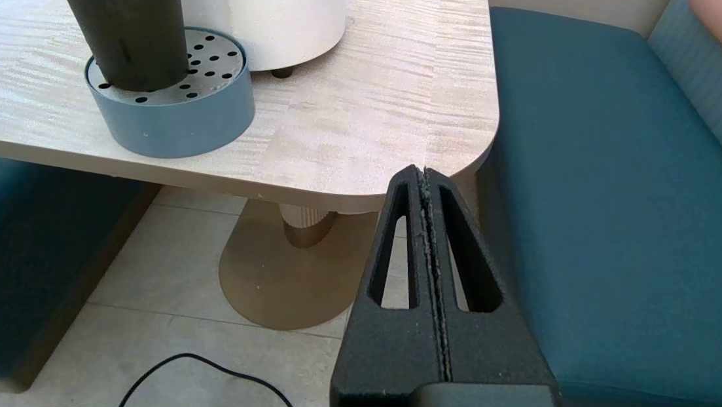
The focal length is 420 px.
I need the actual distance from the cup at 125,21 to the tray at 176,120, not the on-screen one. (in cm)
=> They're about 7.1 cm apart.
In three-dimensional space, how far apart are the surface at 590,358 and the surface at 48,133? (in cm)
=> About 66.4 cm apart.
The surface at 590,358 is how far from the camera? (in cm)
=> I'd estimate 56.0 cm.
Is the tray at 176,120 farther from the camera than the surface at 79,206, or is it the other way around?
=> The more distant is the surface at 79,206.
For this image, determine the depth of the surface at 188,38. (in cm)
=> Looks like 37.5 cm.
